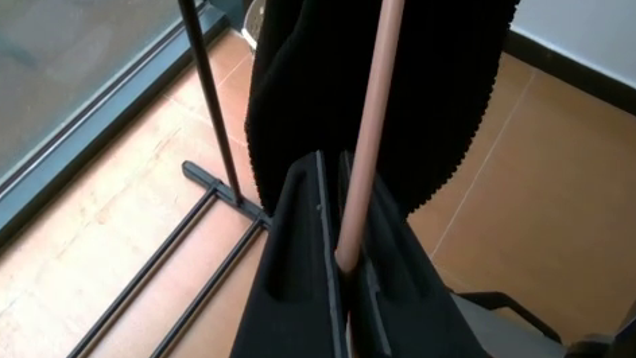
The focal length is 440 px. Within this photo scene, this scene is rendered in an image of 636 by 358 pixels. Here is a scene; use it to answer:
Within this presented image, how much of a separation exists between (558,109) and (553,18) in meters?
0.279

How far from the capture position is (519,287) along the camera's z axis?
114.3 centimetres

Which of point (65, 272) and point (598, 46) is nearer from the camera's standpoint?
point (65, 272)

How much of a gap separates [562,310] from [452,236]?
0.320 m

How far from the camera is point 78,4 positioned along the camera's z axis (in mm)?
1027

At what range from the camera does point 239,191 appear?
42.86 inches

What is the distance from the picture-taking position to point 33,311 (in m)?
1.011

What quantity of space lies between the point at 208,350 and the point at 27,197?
1.971 ft

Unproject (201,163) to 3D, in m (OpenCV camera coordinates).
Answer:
(-0.328, -0.045, 1.228)

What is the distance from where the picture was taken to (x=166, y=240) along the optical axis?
110.5 cm

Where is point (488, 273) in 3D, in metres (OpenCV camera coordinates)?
(0.441, 0.246, 1.155)

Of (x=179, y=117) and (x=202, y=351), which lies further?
(x=179, y=117)

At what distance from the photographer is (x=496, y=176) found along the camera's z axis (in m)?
1.290

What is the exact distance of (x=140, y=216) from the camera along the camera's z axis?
3.745ft

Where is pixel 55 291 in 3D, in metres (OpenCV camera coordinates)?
(-0.639, 0.274, 1.036)

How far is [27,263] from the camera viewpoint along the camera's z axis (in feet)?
3.475

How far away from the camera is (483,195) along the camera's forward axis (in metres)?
1.259

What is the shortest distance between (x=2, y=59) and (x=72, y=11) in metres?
0.197

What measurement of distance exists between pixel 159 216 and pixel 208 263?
0.187 meters

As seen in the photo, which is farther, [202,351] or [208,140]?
[208,140]

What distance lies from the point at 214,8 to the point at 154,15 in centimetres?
22.1
